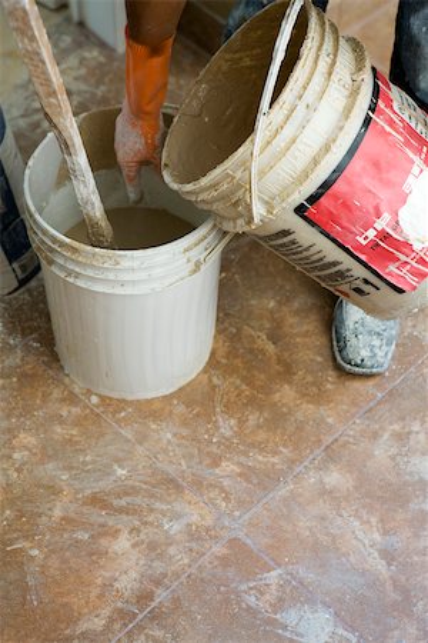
The white plastic bucket @ (121, 287) less wide than 0.2 metres?

no

what is distance of the white plastic bucket @ (121, 287) to the camera
(in m) Round it.

Close to 2.0 metres.

Give your best guess for how wide the bucket rim @ (100, 252) is. (in m) Round it.

Something like 0.3 metres.

Before the grasp: does the worker's shoe @ (363, 340) fit within a 0.2 metres grip aperture?

yes

Which lies at the greater depth: the bucket rim @ (100, 252) or the worker's shoe @ (363, 340)?

The worker's shoe lies farther out.

Length of the white plastic bucket @ (121, 287), in m? Round it.

That's around 0.4 metres.

Tell me the distance from the camera to the orange rubber glove. (in m) Round it.

About 2.1 metres from the camera.

